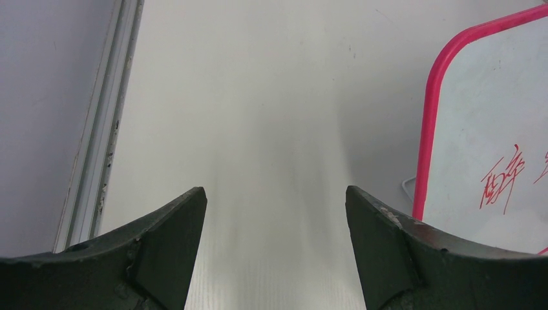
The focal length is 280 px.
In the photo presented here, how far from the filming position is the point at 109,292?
0.208 feet

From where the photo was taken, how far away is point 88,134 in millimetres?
360

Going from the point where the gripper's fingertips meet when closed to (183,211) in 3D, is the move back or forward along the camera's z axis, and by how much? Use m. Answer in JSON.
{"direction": "back", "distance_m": 0.037}

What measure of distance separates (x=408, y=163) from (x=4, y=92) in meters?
0.482

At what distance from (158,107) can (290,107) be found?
17.9 centimetres

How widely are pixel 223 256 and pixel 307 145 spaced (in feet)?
0.574

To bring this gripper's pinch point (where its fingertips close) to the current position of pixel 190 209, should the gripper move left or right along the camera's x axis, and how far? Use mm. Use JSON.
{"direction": "left", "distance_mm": 36}

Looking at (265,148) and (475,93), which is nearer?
(475,93)

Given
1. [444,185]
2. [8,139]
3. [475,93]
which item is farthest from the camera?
[8,139]

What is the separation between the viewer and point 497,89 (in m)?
0.164

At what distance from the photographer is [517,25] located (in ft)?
0.477

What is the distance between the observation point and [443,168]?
0.181 metres

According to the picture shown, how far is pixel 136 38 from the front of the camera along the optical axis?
408 millimetres

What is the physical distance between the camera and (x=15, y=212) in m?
0.282

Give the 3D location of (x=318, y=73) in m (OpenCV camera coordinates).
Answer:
(0.062, -0.126, 0.429)

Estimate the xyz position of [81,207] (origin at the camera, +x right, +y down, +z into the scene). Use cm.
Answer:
(-23.1, 6.1, 32.4)

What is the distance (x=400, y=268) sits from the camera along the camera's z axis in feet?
0.267

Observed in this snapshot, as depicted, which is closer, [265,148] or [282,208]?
[282,208]

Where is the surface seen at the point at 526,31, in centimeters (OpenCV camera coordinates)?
(13.6, -6.8, 15.1)

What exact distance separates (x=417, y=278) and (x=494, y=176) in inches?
7.45

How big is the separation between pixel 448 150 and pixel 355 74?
29.4 cm

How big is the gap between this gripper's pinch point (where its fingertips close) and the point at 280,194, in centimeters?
20.1

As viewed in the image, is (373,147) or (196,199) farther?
(373,147)

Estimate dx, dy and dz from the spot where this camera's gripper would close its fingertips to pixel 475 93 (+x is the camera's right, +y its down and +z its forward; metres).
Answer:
(0.115, -0.054, 0.009)

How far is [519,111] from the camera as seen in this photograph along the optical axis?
18.4 cm

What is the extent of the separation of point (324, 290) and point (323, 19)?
16.36 inches

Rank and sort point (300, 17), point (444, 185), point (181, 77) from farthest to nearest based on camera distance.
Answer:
point (300, 17) → point (181, 77) → point (444, 185)
